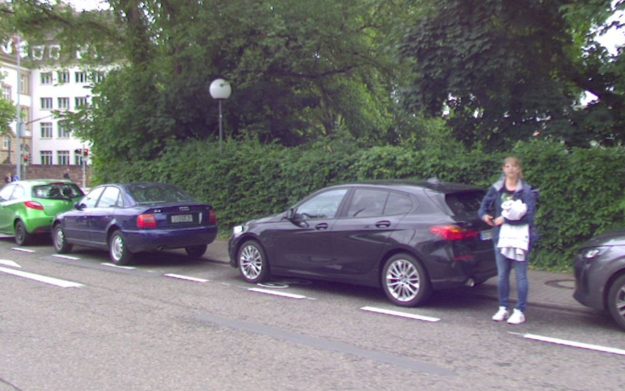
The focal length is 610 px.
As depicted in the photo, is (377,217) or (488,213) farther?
(377,217)

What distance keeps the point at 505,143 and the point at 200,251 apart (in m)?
6.03

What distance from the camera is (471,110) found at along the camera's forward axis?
1150cm

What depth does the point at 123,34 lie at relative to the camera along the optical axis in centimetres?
1991

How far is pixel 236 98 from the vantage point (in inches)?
718

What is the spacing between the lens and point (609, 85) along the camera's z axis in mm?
11211

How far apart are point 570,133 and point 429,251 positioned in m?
4.81

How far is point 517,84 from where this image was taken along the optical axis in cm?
1277

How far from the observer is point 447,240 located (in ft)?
22.1

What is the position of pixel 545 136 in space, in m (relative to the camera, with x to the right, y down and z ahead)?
(4.01, -0.99, 10.30)

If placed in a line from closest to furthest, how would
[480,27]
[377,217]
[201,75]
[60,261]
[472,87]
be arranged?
[377,217]
[472,87]
[480,27]
[60,261]
[201,75]

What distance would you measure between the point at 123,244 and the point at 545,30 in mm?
8390

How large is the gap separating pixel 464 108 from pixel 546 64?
170 cm

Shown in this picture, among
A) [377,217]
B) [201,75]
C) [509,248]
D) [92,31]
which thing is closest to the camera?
[509,248]

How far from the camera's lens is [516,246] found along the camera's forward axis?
6089 millimetres

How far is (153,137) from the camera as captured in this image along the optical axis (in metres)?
18.2

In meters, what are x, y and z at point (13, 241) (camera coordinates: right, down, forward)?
(-6.74, 1.00, 14.38)

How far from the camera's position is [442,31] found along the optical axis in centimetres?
1011

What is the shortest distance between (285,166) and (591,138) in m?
6.18

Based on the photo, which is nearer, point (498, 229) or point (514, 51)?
point (498, 229)

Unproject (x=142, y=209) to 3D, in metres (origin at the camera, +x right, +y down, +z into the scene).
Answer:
(-2.85, 0.23, 10.52)

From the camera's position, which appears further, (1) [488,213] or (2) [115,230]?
(2) [115,230]

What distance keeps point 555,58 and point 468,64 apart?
1707mm
